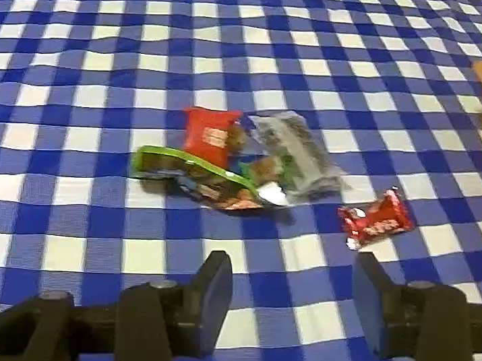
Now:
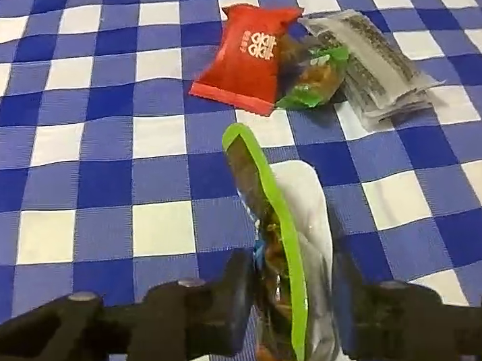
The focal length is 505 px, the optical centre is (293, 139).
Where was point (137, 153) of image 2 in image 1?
[129, 204]
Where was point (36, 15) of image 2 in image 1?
[56, 87]
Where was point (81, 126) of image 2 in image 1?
[90, 180]
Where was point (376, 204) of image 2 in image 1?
[289, 256]
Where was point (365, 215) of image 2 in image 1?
[279, 260]
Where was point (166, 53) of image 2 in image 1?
[154, 132]
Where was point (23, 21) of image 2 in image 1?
[46, 90]
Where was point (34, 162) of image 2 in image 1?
[55, 202]
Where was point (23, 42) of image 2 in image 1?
[47, 108]
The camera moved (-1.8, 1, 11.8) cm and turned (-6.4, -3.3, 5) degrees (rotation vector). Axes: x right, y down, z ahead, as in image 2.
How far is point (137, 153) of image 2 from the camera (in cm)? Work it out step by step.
Same point in image 1: (129, 204)
Lens distortion: too large to triangulate
Depth ≈ 24.7 cm
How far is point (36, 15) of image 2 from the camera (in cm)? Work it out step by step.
Same point in image 1: (56, 87)
Lens distortion: too large to triangulate
Depth ≈ 32.0 cm
